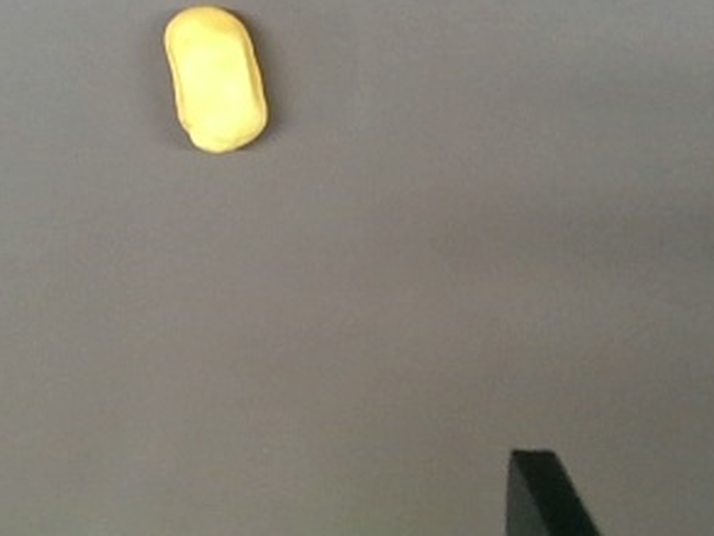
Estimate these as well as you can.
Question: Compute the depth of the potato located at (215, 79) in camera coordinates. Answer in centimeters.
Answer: 55.9 cm.

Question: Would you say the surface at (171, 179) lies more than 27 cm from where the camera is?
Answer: Yes.

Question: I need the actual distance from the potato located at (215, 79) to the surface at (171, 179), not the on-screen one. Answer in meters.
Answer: 0.093 m.

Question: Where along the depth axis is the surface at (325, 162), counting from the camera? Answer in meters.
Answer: 0.625 m.

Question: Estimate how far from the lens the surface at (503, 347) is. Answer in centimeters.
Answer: 67.4 cm.

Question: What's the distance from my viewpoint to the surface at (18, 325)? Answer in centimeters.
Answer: 65.5 cm.

